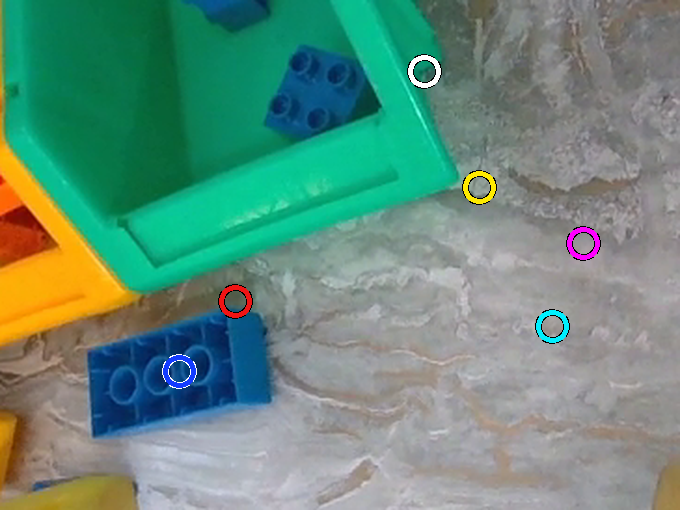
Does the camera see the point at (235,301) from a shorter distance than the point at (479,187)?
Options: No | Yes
No
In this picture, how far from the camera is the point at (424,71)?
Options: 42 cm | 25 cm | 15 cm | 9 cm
25 cm
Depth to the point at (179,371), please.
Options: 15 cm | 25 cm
25 cm
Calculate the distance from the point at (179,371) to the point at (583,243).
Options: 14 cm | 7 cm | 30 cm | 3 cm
14 cm
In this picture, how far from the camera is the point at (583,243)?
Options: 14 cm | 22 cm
22 cm
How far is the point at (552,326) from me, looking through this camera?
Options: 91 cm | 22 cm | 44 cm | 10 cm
22 cm
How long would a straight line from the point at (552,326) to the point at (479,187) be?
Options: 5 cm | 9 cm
5 cm
